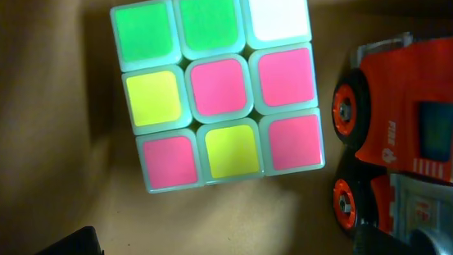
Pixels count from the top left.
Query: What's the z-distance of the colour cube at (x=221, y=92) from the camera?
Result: Roughly 83 millimetres.
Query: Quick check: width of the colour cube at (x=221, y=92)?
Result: About 20 millimetres across.
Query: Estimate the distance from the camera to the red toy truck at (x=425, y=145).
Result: About 93 millimetres from the camera.
